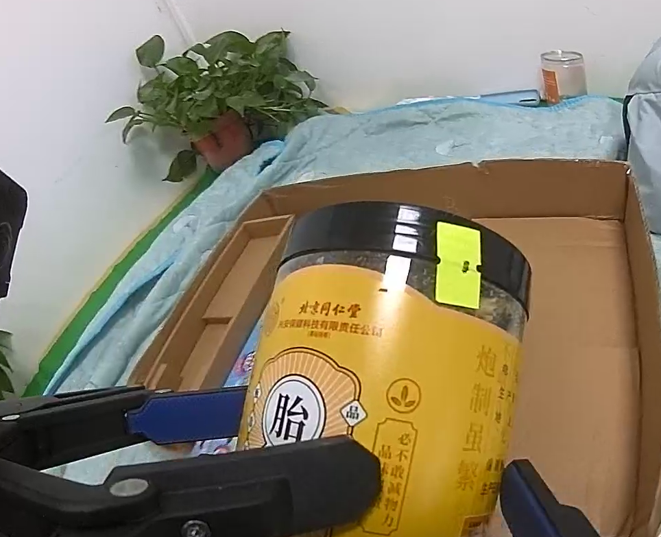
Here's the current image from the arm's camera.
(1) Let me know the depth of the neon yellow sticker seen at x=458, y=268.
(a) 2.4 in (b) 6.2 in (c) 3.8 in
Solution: (c) 3.8 in
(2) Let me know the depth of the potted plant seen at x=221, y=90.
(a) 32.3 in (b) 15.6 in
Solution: (a) 32.3 in
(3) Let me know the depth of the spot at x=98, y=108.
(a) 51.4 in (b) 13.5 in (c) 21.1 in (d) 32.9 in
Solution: (d) 32.9 in
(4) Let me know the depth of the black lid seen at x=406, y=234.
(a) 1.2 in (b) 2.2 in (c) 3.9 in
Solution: (c) 3.9 in
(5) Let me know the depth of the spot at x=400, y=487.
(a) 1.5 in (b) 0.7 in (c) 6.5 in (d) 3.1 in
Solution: (d) 3.1 in
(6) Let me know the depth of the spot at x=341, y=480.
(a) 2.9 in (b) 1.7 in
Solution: (a) 2.9 in
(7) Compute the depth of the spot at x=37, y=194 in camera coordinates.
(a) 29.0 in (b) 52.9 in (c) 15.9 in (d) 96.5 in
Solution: (a) 29.0 in
